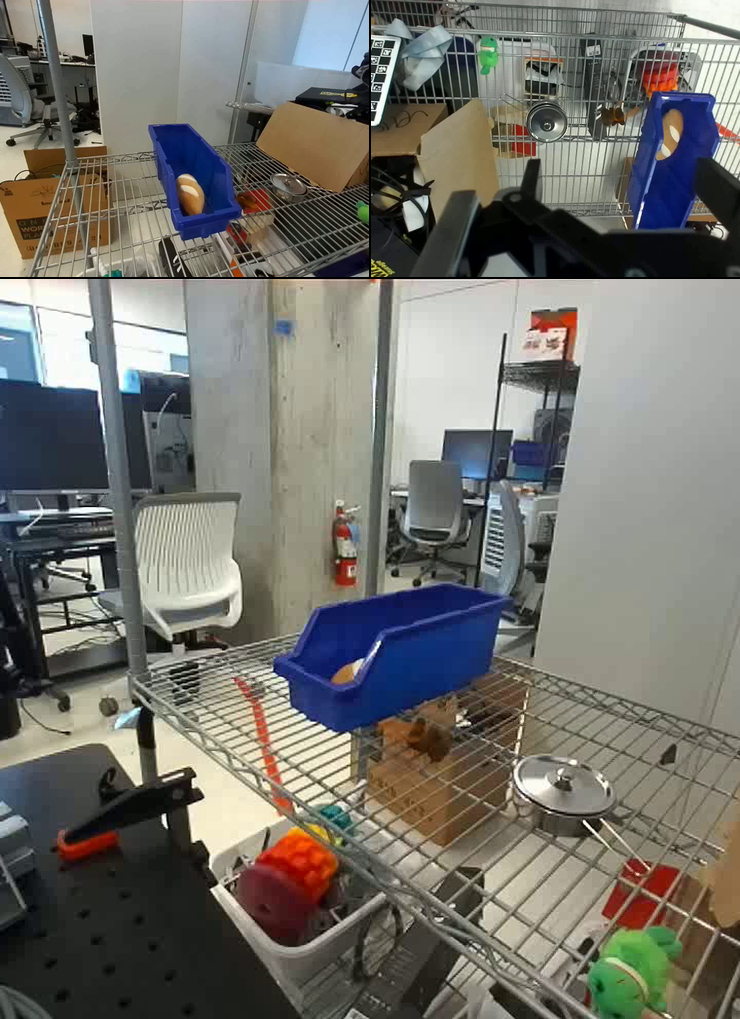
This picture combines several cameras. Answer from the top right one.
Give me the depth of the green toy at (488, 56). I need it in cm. About 59.0 centimeters from the camera.
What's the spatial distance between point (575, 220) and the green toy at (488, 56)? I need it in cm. That's roughly 55.3 centimeters.
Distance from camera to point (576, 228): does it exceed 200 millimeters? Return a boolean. false
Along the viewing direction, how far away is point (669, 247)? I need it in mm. Point (669, 247) sits about 88 millimeters away.
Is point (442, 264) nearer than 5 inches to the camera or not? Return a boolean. true
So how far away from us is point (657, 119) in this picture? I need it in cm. 59.7 centimeters.
